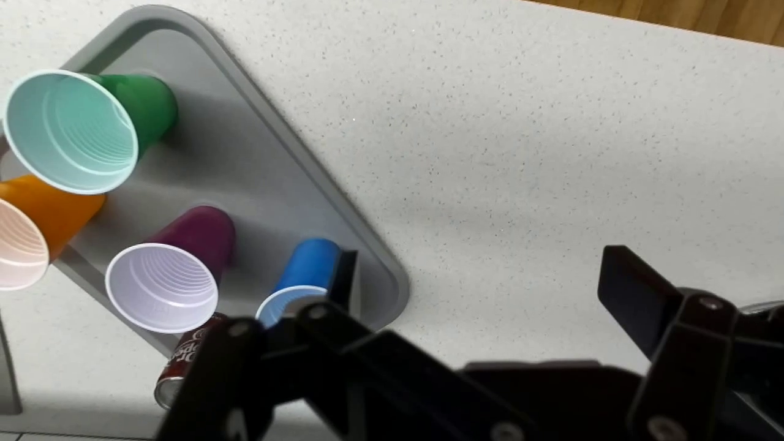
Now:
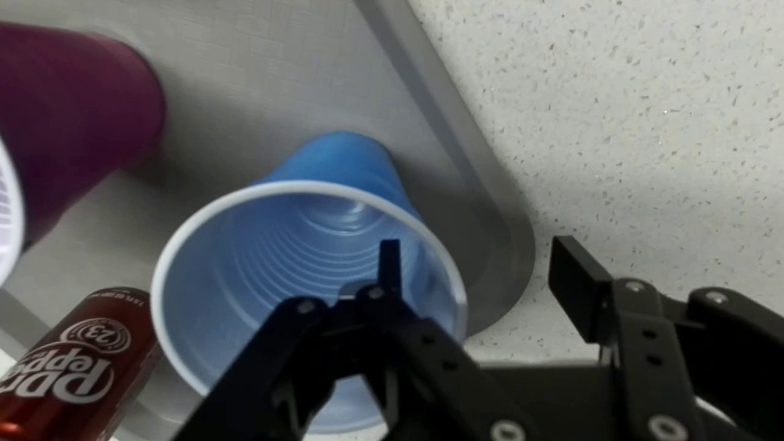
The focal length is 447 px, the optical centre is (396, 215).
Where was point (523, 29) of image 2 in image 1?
[392, 194]
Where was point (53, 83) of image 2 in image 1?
[212, 249]
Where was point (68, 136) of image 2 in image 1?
[219, 268]
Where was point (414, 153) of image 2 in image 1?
[349, 246]
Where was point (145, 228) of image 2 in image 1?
[223, 284]
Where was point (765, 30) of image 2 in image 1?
[496, 190]
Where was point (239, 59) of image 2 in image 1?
[267, 212]
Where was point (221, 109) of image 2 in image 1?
[260, 232]
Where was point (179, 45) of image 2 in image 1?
[241, 208]
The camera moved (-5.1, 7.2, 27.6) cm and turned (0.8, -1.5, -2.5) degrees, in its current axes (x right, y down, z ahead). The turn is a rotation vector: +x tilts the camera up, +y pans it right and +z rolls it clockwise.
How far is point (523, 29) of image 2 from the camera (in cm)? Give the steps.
Same point in image 1: (392, 194)
Lens distortion: small
With the camera's turn undone = (392, 194) rotated by (-0.8, 1.5, 2.5) degrees = (404, 200)
Shift in y = 200 - 29 = 171 px
Pixels from centre = 200 - 215 = -15 px
Depth = (focal length * move down - pixels from centre * move ahead) / shift = (447 * 7.2 - (-15) * 27.6) / 171 = (3218.4 - (-414)) / 171 = 3632.4 / 171 = 21.2 cm
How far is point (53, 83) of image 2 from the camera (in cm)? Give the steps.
Same point in image 1: (212, 249)
Lens distortion: small
With the camera's turn undone = (212, 249) rotated by (-0.8, 1.5, 2.5) degrees = (224, 247)
Shift in x = 224 - 53 = 171 px
Pixels from centre = 224 - 396 = -172 px
Depth = (focal length * move right - pixels from centre * move ahead) / shift = (447 * (-5.1) - (-172) * 27.6) / 171 = (-2279.7 - (-4747.2)) / 171 = 2467.5 / 171 = 14.4 cm
